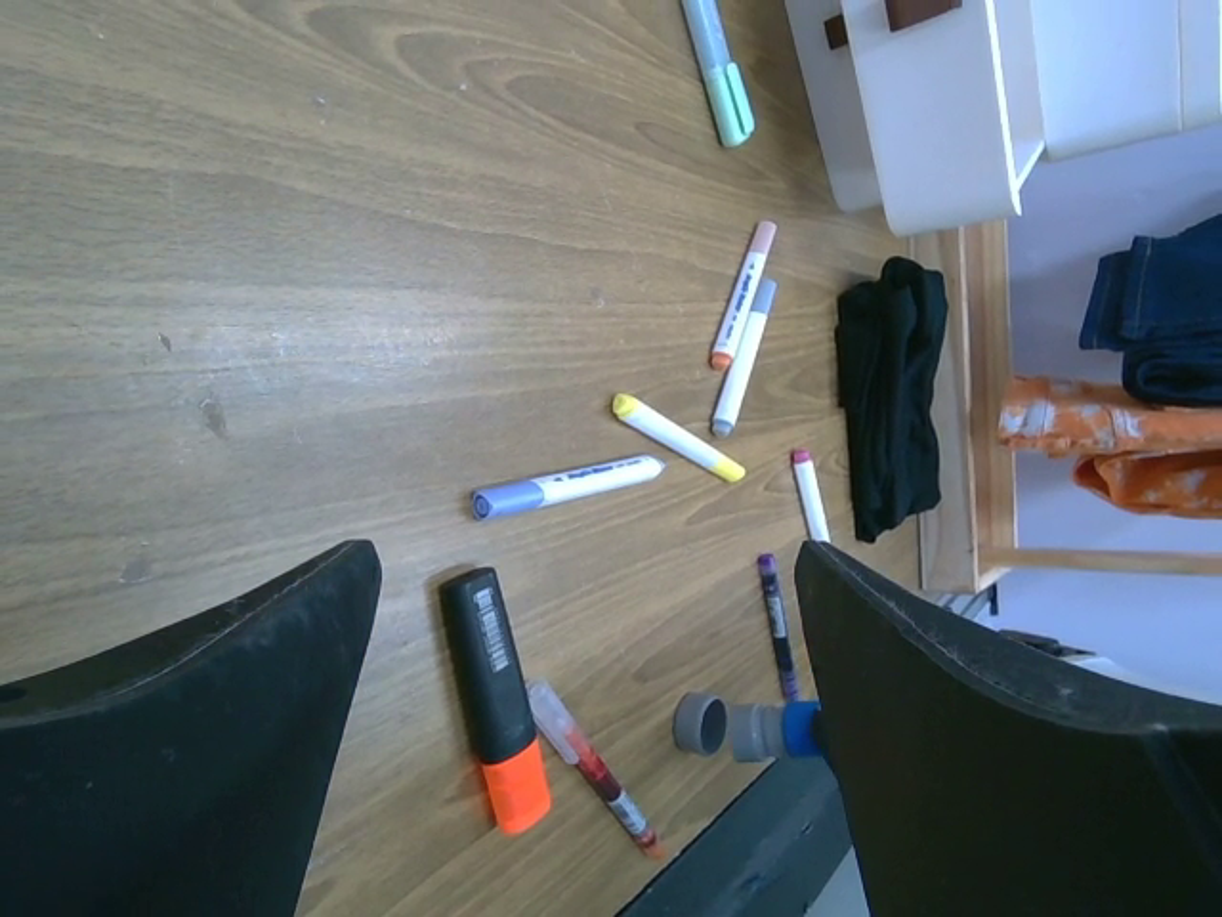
[INFO] the orange highlighter @ [503, 734] vs the yellow-tipped marker @ [631, 409] farther: yellow-tipped marker
[INFO] physical length of the orange highlighter @ [503, 734] (cm): 10.8
[INFO] breadth of the orange highlighter @ [503, 734] (cm): 2.4
[INFO] measured depth of the orange-tipped marker @ [760, 243] (cm): 48.9
